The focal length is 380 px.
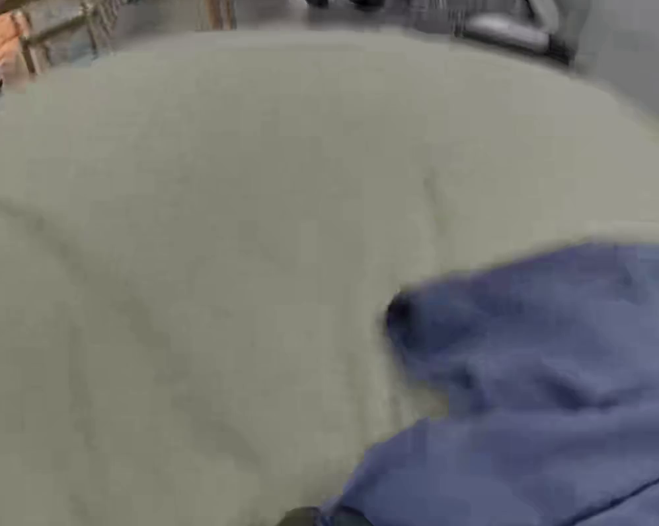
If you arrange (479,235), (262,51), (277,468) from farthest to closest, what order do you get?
1. (262,51)
2. (479,235)
3. (277,468)

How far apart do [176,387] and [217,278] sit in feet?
0.233

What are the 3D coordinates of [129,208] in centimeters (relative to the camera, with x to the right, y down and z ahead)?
(-14.9, -4.7, 26.0)

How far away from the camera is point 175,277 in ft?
0.706

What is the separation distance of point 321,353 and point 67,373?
14.2cm

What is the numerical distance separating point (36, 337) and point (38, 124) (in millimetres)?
392

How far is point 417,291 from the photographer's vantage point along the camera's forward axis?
0.213 metres

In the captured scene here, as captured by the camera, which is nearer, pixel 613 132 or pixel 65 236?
pixel 65 236

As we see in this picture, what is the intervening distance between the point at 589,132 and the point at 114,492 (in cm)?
65.8

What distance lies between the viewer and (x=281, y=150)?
12.41 inches

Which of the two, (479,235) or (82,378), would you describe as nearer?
(82,378)

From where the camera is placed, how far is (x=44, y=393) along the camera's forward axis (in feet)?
0.518

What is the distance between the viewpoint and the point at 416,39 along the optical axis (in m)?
0.656

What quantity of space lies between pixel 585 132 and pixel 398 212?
0.407 metres

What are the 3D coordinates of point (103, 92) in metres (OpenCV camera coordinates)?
(-0.310, -0.261, 0.447)

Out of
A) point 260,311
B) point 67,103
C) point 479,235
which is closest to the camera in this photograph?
point 260,311

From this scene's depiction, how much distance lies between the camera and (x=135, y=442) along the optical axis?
14.7 cm

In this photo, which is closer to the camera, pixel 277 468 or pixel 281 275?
pixel 277 468

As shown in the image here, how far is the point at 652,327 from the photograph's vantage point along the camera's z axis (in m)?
0.170

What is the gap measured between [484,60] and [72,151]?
2.216 feet

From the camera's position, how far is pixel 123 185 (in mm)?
282

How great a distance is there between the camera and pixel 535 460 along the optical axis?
12.5cm

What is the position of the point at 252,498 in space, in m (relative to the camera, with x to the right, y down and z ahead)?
(-0.033, 0.099, 0.135)
